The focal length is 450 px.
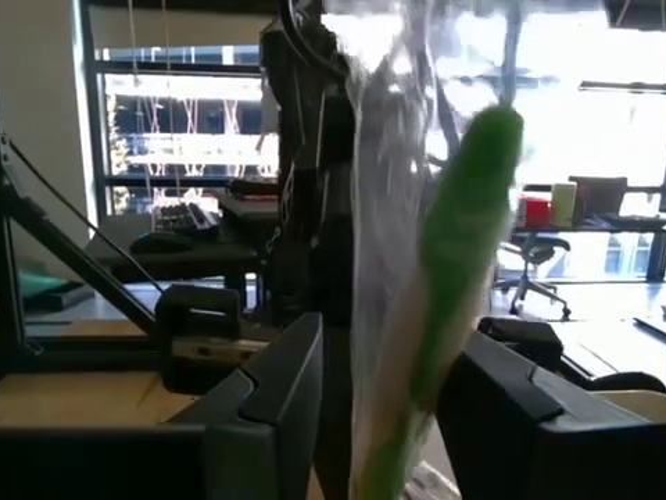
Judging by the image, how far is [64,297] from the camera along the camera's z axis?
10.046ft

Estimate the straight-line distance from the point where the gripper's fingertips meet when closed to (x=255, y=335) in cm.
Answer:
11.0

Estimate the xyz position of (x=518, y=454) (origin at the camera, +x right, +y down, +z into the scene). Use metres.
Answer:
(0.026, 0.029, 0.062)

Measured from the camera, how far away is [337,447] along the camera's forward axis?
15.7 cm

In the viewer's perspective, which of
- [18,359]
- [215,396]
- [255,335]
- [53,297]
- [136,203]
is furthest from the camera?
[136,203]

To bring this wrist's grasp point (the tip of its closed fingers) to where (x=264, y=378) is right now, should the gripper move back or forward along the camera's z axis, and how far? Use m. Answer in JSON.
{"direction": "back", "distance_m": 0.040}

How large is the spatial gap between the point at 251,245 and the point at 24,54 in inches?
113.50

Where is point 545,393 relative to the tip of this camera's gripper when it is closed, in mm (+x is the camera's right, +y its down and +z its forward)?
(20, 3, -44)

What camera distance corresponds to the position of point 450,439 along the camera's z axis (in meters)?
0.087

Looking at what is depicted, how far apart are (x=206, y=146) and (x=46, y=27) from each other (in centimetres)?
121.5

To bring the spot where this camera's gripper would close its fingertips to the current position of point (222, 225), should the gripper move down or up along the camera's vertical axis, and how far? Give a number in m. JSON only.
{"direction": "up", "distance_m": 0.079}

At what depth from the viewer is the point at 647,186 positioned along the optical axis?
345.7 centimetres

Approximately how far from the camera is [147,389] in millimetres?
538

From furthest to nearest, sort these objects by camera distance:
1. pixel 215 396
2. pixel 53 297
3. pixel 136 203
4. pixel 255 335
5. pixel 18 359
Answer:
1. pixel 136 203
2. pixel 53 297
3. pixel 18 359
4. pixel 255 335
5. pixel 215 396

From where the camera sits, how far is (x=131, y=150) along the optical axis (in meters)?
3.264

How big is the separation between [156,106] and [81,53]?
55.3 centimetres

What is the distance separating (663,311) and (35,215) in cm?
382.7

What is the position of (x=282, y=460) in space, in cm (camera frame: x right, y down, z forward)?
(-0.7, 2.8, 6.1)

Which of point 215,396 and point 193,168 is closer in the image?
point 215,396

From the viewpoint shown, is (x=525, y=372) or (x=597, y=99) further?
(x=597, y=99)

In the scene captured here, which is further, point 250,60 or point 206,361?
point 250,60

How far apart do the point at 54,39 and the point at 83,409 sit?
3.230m

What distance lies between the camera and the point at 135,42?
3.058 meters

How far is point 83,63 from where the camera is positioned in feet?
9.971

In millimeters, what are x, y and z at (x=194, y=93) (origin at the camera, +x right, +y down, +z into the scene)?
(-989, -1122, 3209)

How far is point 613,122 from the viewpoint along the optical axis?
11.050 feet

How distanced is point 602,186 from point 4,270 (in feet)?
8.523
